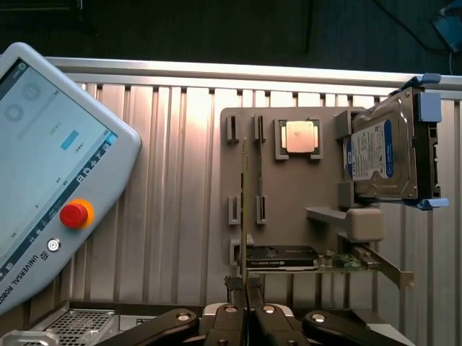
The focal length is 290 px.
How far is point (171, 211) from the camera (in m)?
0.393
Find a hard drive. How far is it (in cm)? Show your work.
Location: (388, 149)
Edges: (391, 96), (391, 198)
Apparent size = 198 - 96 = 102 px
True size ≈ 10.2 cm
Distance = focal length × true size / apparent size = 290 × 10.2 / 102 = 29.0 cm
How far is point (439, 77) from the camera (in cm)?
24.1
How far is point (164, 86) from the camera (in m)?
0.404
